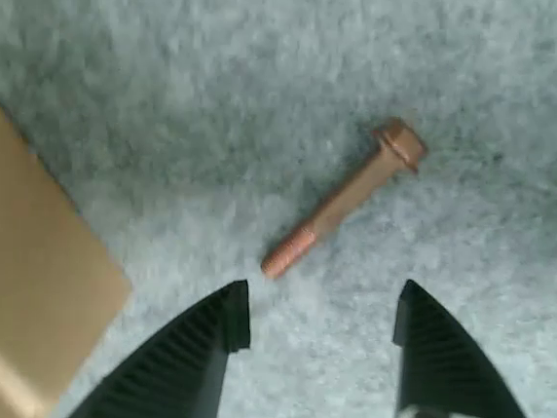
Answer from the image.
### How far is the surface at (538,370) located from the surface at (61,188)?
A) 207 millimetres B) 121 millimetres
A) 207 millimetres

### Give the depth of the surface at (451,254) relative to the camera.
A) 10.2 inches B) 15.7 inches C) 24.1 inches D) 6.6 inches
D) 6.6 inches

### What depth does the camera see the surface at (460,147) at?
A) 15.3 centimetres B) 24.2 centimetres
A) 15.3 centimetres

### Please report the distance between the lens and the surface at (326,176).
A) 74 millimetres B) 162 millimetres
B) 162 millimetres

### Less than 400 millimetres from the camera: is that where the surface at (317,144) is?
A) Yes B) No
A) Yes

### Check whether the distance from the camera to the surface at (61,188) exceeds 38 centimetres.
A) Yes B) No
B) No

